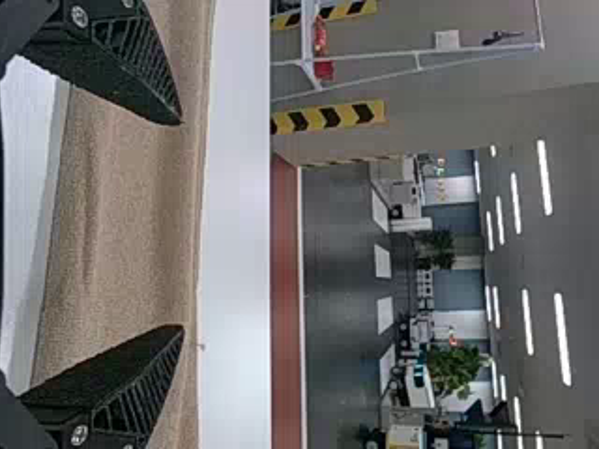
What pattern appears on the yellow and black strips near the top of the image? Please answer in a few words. Black chevrons on yellow
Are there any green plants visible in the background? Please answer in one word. Yes
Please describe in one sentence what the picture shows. The picture, which appears rotated sideways, shows two black gripper fingers over a brown cloth on a white surface, with a large indoor space containing plants, equipment and ceiling lights beyond.
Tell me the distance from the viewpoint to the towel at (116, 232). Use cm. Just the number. 32
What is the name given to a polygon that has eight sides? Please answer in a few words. An octagon
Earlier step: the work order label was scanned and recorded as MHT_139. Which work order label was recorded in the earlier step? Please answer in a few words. MHT_139
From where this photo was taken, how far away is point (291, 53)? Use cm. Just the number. 242
